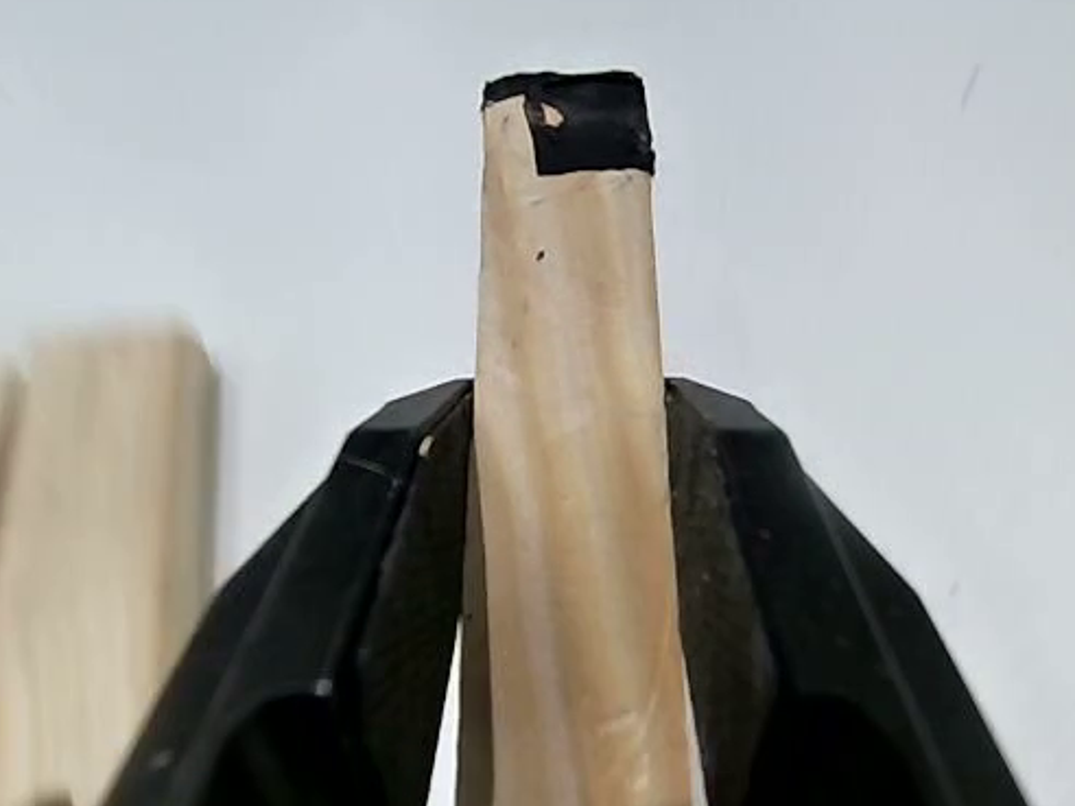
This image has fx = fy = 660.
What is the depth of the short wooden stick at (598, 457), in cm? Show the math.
Actual size: about 2.7 cm
Edges: (474, 454), (668, 460)
Size in pixels = sqrt((668 - 474)^2 + (460 - 454)^2) = 194 px
Distance = focal length * actual size / size in pixels = 660 * 2.7 / 194 = 9.2 cm
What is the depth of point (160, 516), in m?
0.137
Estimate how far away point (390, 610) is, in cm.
6.2
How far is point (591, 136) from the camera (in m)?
0.107
